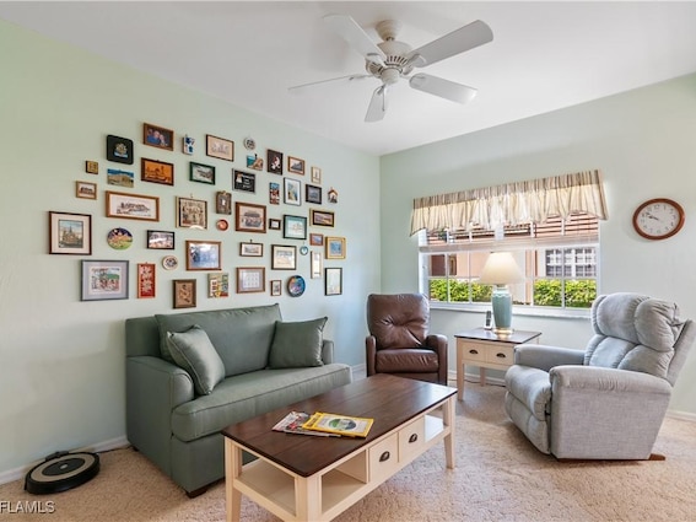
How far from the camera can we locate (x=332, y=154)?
4.18 metres

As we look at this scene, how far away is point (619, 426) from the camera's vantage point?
215cm

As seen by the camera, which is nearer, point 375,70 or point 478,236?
point 375,70

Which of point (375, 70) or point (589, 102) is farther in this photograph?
point (589, 102)

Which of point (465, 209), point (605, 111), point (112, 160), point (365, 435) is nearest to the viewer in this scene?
point (365, 435)

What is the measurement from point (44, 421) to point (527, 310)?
12.8 ft

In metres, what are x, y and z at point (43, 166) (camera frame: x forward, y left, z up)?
(2.40, 1.89, 0.59)

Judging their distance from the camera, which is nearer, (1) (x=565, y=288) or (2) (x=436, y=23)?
(2) (x=436, y=23)

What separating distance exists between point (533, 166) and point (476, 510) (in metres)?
2.99

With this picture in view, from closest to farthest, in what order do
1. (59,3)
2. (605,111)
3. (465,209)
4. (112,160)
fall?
(59,3) < (112,160) < (605,111) < (465,209)

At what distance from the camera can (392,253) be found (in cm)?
465

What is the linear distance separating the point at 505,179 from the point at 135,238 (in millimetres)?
3348

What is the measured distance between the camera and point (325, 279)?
407 centimetres

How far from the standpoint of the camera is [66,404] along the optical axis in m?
2.47

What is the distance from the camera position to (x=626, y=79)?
111 inches

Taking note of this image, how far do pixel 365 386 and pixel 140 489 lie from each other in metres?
1.37

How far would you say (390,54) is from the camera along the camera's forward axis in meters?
2.22

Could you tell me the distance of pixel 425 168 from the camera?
436cm

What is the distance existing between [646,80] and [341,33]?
102 inches

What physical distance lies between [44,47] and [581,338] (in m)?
4.57

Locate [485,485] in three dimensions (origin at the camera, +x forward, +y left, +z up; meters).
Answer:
(2.03, -0.76, -1.24)

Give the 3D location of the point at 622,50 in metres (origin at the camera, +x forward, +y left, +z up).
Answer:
(2.43, -1.85, 1.41)

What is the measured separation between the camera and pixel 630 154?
302 cm
